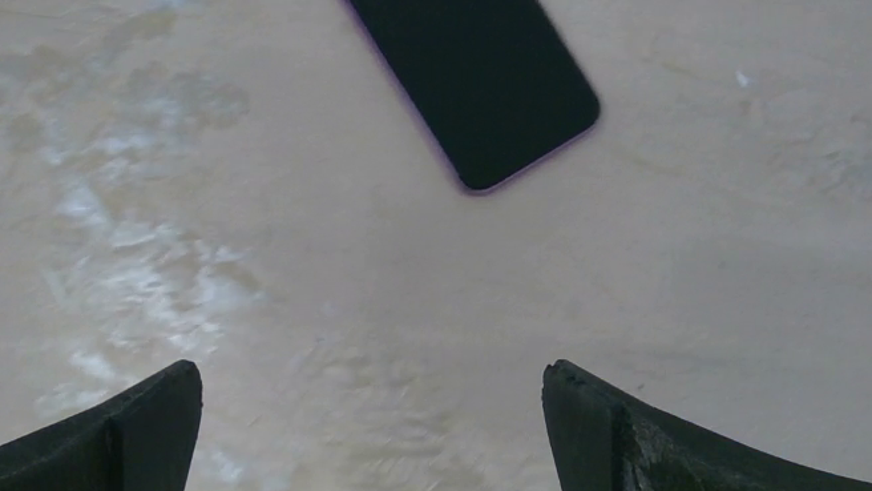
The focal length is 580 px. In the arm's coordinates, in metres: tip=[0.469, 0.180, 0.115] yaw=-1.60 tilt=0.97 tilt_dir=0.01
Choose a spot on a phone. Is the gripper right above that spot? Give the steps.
Phone: at (467, 37)
Going straight down, the gripper lands at: (388, 364)
Offset right in the picture ≈ 0.036 m
Offset up in the picture ≈ 0.143 m
Picture right, in the arm's axes = (cos(yaw), sin(yaw)) = (cos(-1.60), sin(-1.60)) = (-0.029, -1.000)
Picture up, in the arm's axes = (-sin(yaw), cos(yaw)) = (1.000, -0.029)
Move = offset right × picture right + offset up × picture up = 0.036 × (-0.029, -1.000) + 0.143 × (1.000, -0.029) = (0.142, -0.040) m
Target = tip + move = (0.469, 0.180) + (0.142, -0.040) = (0.611, 0.140) m
Length of the move = √(0.142² + (-0.040)²) = 0.148 m
Lined up (within 0.02 m)? 0.148 ≥ 0.02, so no
